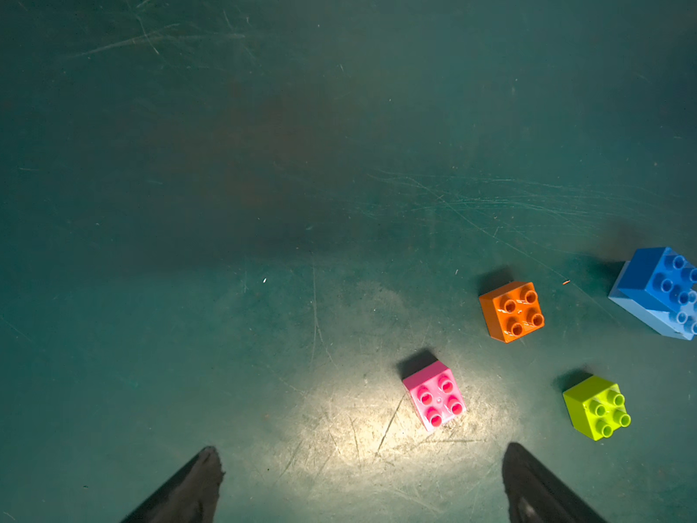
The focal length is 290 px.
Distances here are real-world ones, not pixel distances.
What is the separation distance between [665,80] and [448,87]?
6.89 inches

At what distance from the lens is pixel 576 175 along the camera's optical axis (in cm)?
21.4

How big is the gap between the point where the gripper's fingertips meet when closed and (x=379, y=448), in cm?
13.6

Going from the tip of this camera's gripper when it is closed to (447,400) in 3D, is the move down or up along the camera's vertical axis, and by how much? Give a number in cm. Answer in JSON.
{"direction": "down", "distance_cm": 3.3}

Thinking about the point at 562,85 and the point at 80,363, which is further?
the point at 562,85

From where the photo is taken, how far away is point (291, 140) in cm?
19.7

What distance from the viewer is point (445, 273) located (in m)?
0.208

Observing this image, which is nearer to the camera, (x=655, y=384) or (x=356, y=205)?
(x=356, y=205)

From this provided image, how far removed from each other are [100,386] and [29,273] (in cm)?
7.6

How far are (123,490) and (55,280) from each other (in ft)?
0.437

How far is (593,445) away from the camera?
0.222 m

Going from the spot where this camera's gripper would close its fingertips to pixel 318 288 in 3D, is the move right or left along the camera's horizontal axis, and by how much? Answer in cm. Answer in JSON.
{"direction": "left", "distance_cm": 2.5}

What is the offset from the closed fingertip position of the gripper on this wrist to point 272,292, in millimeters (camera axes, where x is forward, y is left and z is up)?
(105, 55, 35)

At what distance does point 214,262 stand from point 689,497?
43.2 centimetres

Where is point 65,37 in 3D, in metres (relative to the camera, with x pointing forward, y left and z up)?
(0.186, 0.165, 0.123)

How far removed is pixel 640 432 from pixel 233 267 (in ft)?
1.130

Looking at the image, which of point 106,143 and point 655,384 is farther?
point 655,384

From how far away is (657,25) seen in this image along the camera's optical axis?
0.710 ft

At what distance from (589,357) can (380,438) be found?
175mm

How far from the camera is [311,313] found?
200 millimetres

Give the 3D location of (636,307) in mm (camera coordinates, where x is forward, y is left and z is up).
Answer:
(207, -216, -32)

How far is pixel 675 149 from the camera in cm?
22.1

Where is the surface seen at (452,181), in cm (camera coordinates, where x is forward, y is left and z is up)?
(20.6, -7.4, 5.2)

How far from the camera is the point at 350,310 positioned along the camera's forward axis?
0.202 meters

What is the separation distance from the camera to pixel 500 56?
207 millimetres
